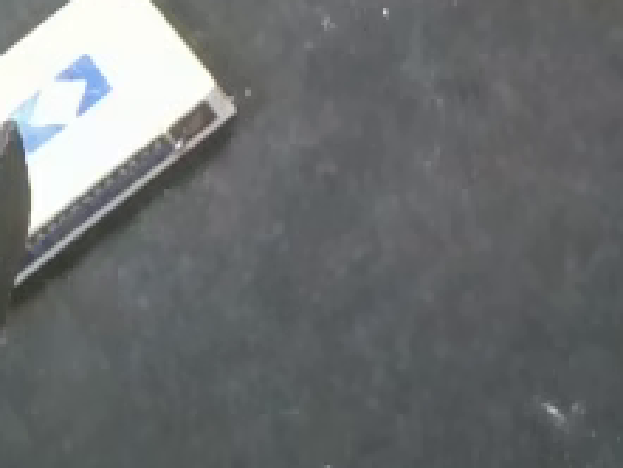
How far does the camera sit from pixel (280, 221), in inches? Leave out the unit.
Answer: 10.2
How far does the camera sit from pixel (66, 286), in inches? Leave out the unit.
Answer: 10.7
How far does the camera sit from pixel (497, 455), in inches? Leave out the unit.
Answer: 8.7
How far does the camera sit from pixel (393, 277), in inches? Leave out the unit.
Answer: 9.6
How far does the camera sit from pixel (458, 198), in inches? Leave out the unit.
Answer: 9.7
